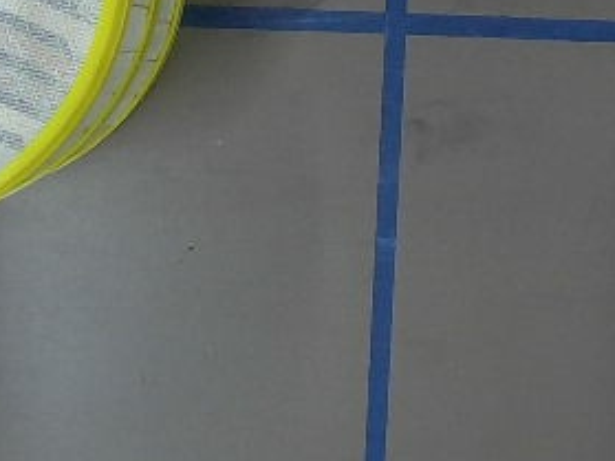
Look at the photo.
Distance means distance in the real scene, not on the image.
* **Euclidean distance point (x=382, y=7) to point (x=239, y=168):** 4 in
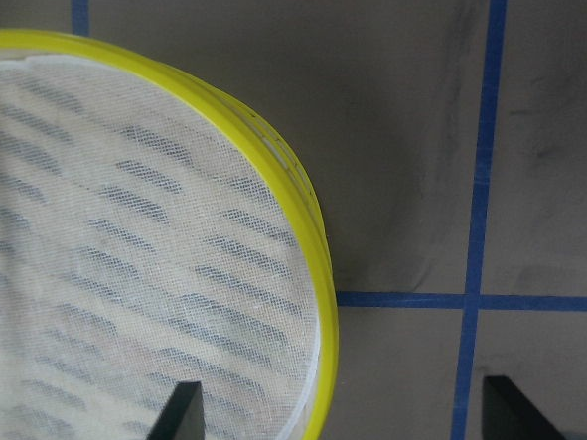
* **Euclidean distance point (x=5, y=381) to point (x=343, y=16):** 10 in
